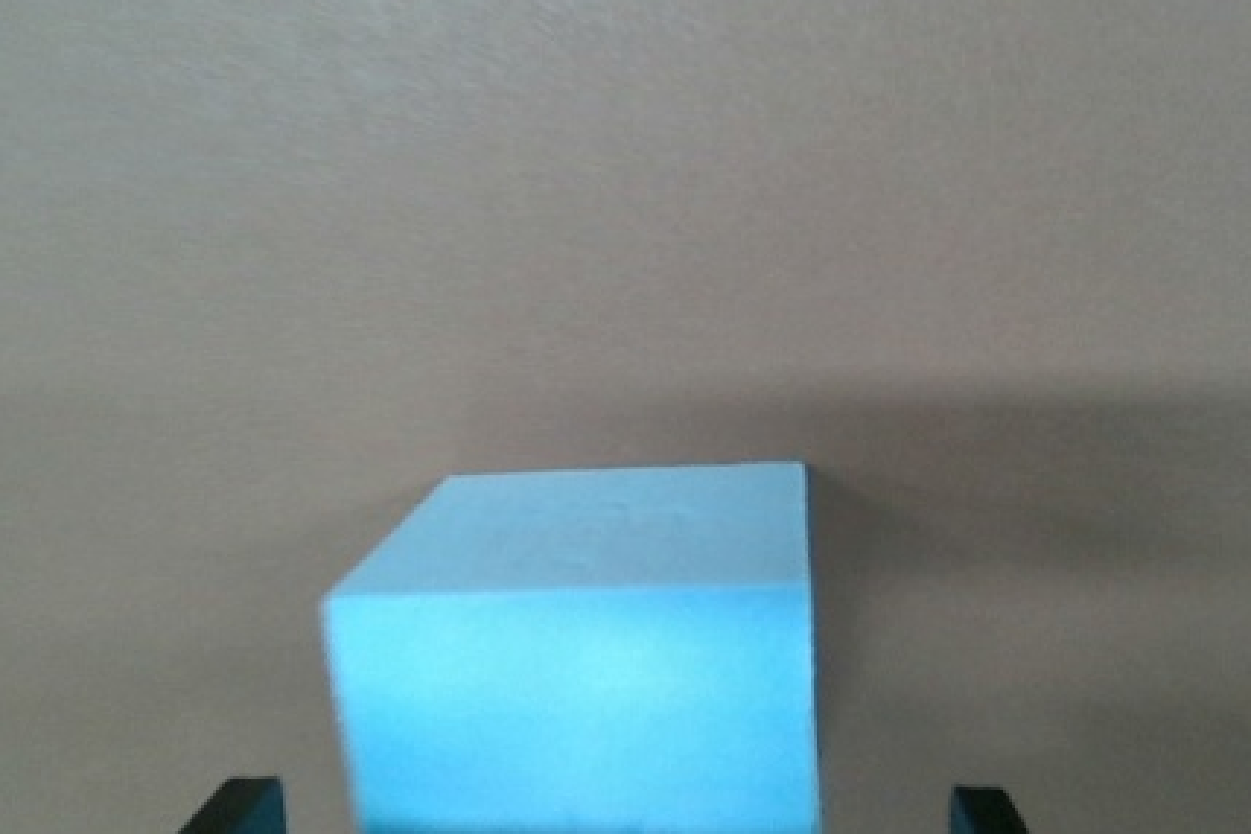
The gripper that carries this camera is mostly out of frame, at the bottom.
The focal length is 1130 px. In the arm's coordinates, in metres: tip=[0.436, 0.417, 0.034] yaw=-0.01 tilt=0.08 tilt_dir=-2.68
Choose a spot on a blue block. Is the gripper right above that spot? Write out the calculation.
Blue block: at (567, 654)
Where the gripper would land: (627, 809)
Offset right in the image ~ -0.003 m
Offset up in the image ~ 0.033 m
Image right, in the arm's axes = (cos(yaw), sin(yaw)) = (cos(-0.01), sin(-0.01)) = (1.000, -0.010)
Image up, in the arm's axes = (-sin(yaw), cos(yaw)) = (0.010, 1.000)
Move = offset right * image right + offset up * image up = -0.003 * (1.000, -0.010) + 0.033 * (0.010, 1.000) = (-0.003, 0.033) m
Goal = tip + move = (0.436, 0.417) + (-0.003, 0.033) = (0.433, 0.450) m
Distance to move = sqrt((-0.003)**2 + 0.033**2) = 0.033 m
Lined up (within 0.02 m)? 0.033 >= 0.02, so no
